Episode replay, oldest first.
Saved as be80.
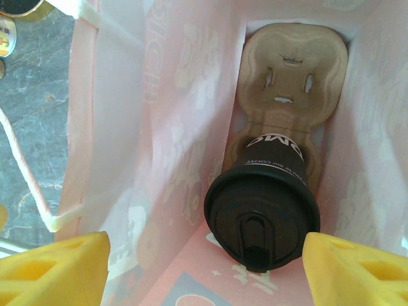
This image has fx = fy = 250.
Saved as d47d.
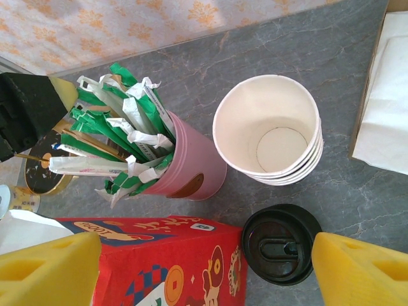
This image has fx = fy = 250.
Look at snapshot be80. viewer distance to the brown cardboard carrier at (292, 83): 0.288 meters
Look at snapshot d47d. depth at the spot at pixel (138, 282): 0.147 meters
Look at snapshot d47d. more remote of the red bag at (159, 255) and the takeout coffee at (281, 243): the takeout coffee
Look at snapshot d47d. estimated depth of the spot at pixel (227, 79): 0.441 meters
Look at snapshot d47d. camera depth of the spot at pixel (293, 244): 0.268 meters
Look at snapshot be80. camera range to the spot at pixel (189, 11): 0.144 meters
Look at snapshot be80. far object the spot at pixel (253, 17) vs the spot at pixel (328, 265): the spot at pixel (253, 17)
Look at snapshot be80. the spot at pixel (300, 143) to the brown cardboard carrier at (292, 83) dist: 0.073 meters
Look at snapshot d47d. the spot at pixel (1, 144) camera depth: 0.183 meters
